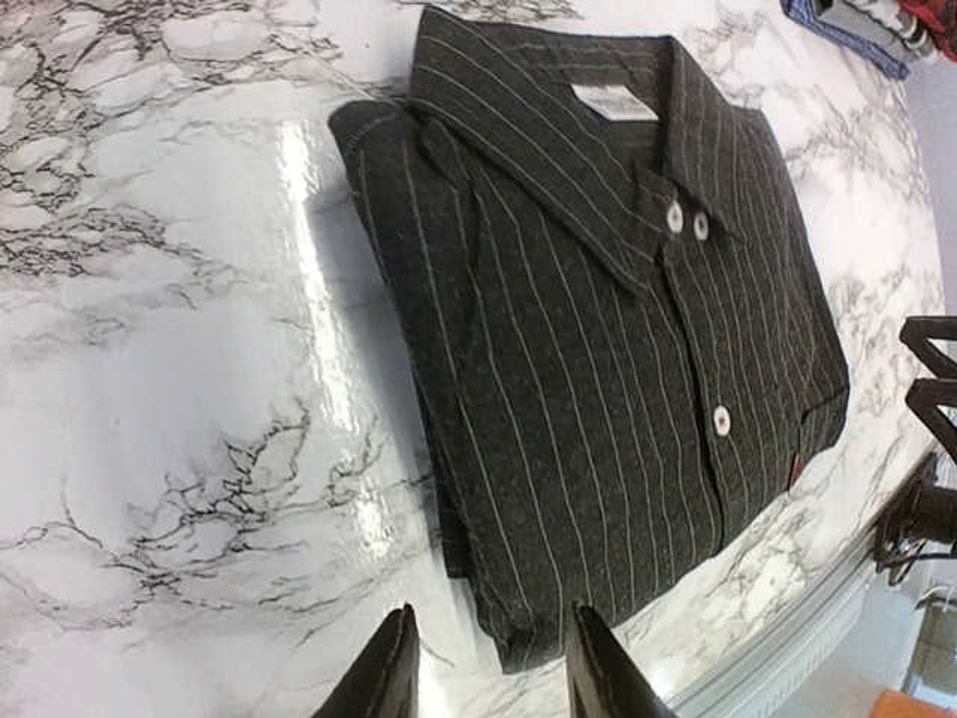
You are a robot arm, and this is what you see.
Prompt: Would moving the gripper to the right take it away from the white button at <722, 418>?
A: No B: Yes
Response: A

Prompt: With the gripper not moving, is it right or left that the cloth at <603, 283> must go in the image to align with it?
A: right B: left
Response: B

Prompt: With the white button as the fixed target, is the cloth at <603, 283> moved down or up in the image?
A: down B: up
Response: A

